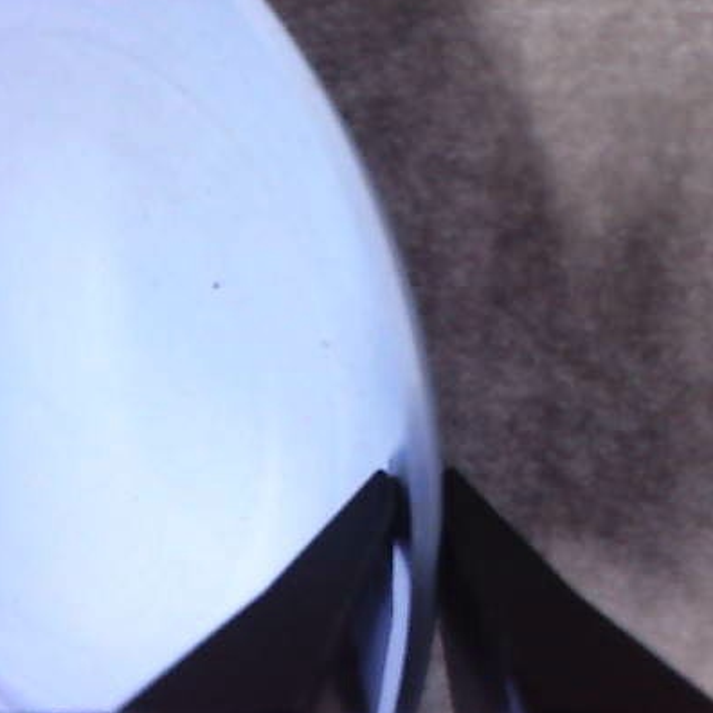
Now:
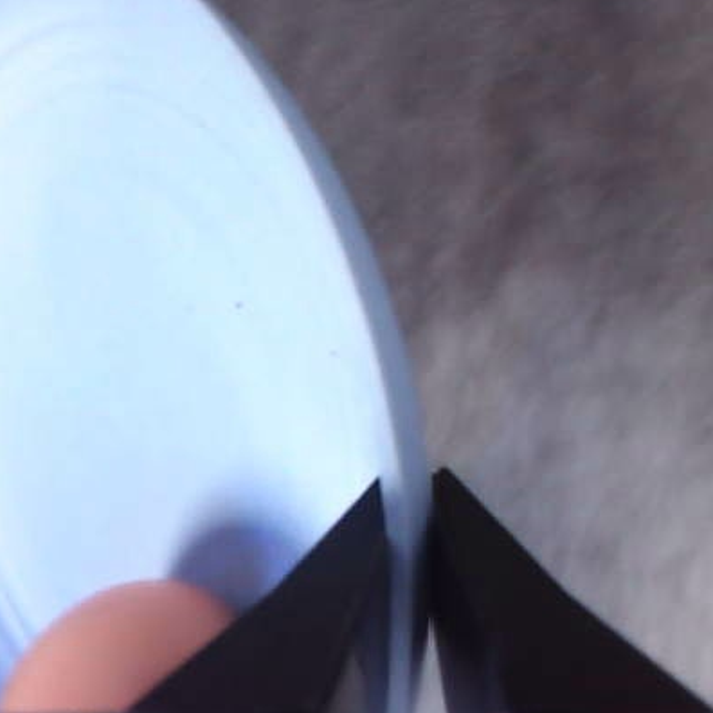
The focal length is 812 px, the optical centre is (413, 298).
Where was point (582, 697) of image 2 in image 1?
on the gripper
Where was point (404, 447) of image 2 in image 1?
moved
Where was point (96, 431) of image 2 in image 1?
out of view
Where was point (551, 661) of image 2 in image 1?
on the gripper
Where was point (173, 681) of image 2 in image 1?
on the gripper
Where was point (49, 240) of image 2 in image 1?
out of view
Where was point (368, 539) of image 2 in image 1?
on the gripper
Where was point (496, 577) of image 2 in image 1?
on the gripper
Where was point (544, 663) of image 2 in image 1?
on the gripper
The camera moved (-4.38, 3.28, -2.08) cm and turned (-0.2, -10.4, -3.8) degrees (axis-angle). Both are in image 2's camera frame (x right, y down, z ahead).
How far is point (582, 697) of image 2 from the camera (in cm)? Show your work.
Same point in image 1: it moves with the camera, so can't triangulate
Depth ≈ 6.8 cm
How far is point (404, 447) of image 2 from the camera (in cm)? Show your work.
Same point in image 1: it moved, so can't triangulate
Depth ≈ 9.9 cm
